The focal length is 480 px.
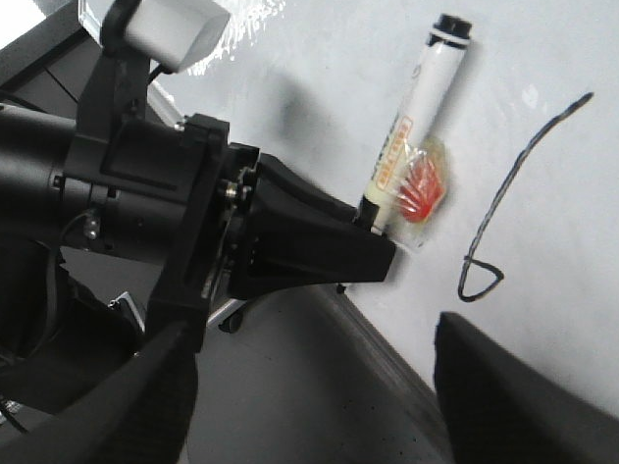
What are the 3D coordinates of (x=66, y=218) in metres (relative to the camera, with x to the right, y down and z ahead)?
(-0.097, -0.006, 0.193)

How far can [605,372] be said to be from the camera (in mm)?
171

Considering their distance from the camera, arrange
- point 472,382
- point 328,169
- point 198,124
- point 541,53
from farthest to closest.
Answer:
point 328,169
point 198,124
point 541,53
point 472,382

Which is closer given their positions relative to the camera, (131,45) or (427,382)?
(131,45)

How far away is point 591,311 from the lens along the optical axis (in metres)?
0.17

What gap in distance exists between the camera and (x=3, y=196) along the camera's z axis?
18.9 cm

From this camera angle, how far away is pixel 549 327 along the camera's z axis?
0.19 m

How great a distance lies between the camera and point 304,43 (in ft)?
0.96

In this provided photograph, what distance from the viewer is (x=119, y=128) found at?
195 millimetres

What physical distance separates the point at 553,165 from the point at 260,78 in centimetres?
21.9

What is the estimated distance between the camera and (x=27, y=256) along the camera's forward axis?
36.0cm

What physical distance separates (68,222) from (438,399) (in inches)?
6.16

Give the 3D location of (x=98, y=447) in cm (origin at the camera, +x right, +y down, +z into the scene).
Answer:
(-2.9, 2.9, 6.7)

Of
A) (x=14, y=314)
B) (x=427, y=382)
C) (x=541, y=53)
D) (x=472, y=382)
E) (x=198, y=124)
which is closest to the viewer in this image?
(x=472, y=382)

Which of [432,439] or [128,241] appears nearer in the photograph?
[128,241]

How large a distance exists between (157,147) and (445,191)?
126mm

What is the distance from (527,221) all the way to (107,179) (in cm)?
16.4

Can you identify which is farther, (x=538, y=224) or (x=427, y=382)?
(x=427, y=382)

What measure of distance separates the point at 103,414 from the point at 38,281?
1.105 ft

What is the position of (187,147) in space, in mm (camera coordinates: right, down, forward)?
(-50, -34, 196)

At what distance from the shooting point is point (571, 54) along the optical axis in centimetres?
16.9

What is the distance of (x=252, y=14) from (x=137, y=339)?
304 mm

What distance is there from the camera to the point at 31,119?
0.640ft
